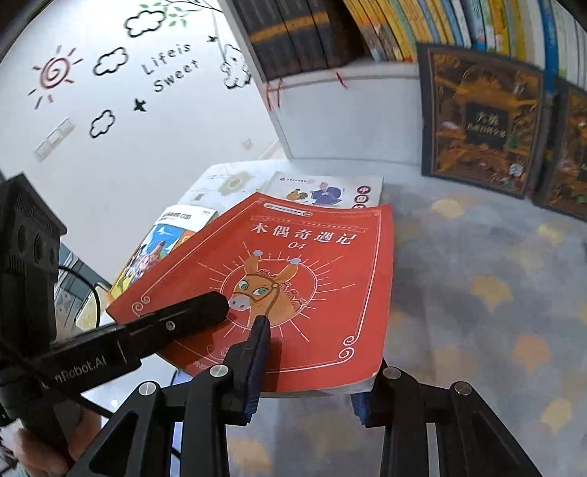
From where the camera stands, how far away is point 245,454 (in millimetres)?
175

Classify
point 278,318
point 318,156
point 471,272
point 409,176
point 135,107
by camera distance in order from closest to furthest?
point 278,318 < point 471,272 < point 409,176 < point 318,156 < point 135,107

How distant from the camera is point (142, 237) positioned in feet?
4.112

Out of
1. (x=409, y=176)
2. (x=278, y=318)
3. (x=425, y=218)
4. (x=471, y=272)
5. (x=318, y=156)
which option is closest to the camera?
(x=278, y=318)

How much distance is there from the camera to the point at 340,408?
7.37 inches

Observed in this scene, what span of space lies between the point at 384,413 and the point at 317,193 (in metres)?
0.279

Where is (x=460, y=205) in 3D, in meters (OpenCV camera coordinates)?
(0.252, -0.057, 0.305)

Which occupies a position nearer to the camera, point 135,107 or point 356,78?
point 356,78

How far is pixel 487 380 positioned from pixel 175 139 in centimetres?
170.7

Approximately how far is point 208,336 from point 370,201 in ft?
0.755

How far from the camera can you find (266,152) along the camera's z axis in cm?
211.5

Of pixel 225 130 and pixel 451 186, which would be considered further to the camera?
pixel 225 130

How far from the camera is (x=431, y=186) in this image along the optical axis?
349mm

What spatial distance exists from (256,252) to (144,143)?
1.418 m

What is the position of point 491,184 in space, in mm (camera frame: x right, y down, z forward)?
(322, -99, 295)

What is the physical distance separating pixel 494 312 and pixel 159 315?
0.996 feet

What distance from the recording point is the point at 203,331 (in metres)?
0.128

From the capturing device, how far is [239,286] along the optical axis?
0.522ft

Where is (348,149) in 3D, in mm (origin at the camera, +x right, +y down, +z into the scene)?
(105, -176, 446)

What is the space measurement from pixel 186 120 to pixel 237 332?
5.427 feet

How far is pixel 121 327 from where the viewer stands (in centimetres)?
7.4

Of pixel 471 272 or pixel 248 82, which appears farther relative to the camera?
pixel 248 82

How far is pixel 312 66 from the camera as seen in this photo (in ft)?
1.132
